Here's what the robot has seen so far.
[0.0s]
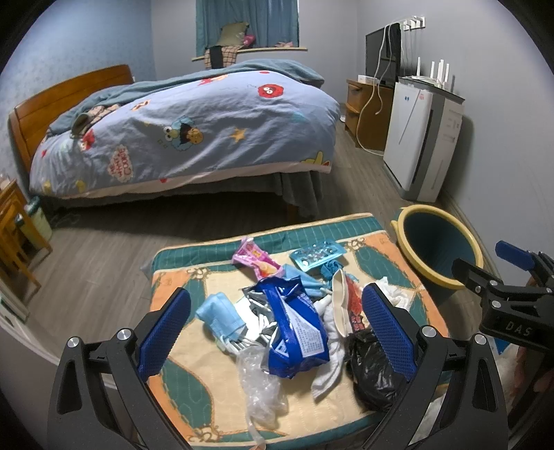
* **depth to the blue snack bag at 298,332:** 23 centimeters
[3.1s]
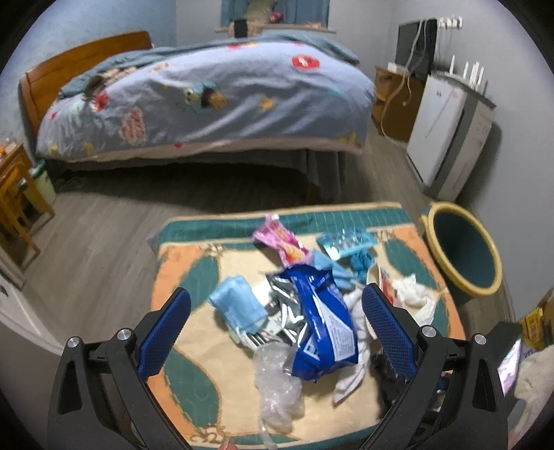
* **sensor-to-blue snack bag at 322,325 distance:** 20 centimeters
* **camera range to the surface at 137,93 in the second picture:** 54 centimeters
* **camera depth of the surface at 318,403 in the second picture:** 20 centimeters
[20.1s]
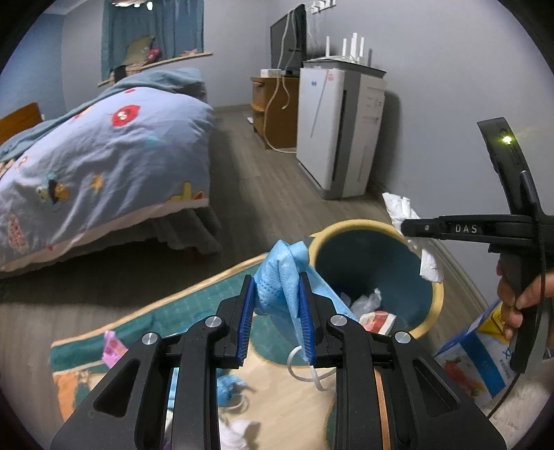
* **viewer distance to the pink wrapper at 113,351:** 21 centimeters
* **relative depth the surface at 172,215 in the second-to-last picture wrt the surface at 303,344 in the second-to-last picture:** 52 centimeters
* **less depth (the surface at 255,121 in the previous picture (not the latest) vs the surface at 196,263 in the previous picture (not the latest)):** The surface at 196,263 in the previous picture (not the latest)
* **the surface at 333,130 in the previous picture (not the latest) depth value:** 47 centimeters
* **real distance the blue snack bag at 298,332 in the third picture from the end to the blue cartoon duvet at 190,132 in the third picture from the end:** 64 centimeters
